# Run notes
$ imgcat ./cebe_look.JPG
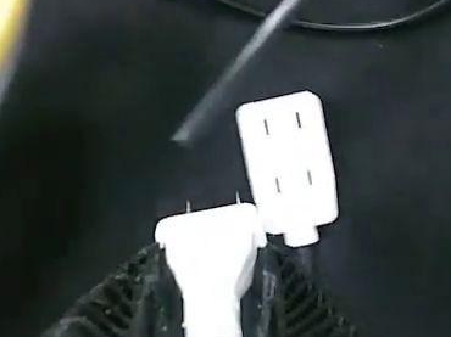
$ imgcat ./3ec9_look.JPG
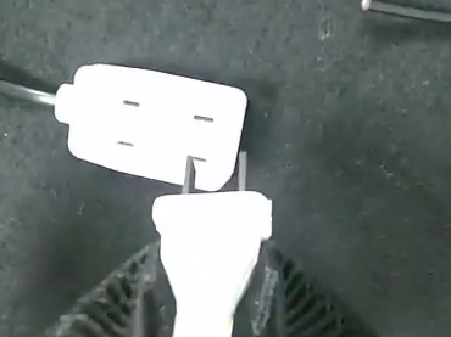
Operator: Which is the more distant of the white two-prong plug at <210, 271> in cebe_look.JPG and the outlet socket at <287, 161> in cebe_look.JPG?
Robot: Checking the white two-prong plug at <210, 271> in cebe_look.JPG against the outlet socket at <287, 161> in cebe_look.JPG, the farther from the camera turns out to be the outlet socket.
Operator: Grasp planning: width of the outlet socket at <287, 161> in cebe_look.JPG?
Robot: The real-world width of the outlet socket at <287, 161> in cebe_look.JPG is close to 1.3 inches.
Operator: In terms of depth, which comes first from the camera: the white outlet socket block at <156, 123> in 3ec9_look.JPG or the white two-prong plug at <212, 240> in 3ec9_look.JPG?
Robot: In the comparison between the white outlet socket block at <156, 123> in 3ec9_look.JPG and the white two-prong plug at <212, 240> in 3ec9_look.JPG, the closer to the camera is the white two-prong plug.
